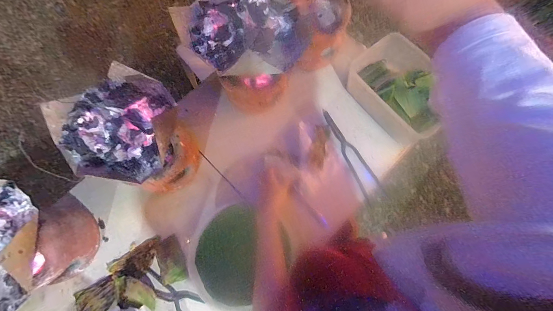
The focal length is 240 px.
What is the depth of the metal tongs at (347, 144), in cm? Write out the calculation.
Edges: (322, 109), (370, 203)
Physical span ≈ 29.6 cm
Span in pixels = √((370 - 322)² + (203 - 109)²) = 106 px
Distance = focal length × physical span / span in pixels = 240 × 29.6 / 106 = 67.0 cm
